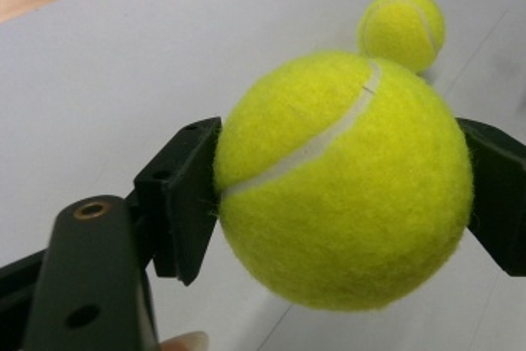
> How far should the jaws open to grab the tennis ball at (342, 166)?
66 mm.
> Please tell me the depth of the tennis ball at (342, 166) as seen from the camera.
73 mm.
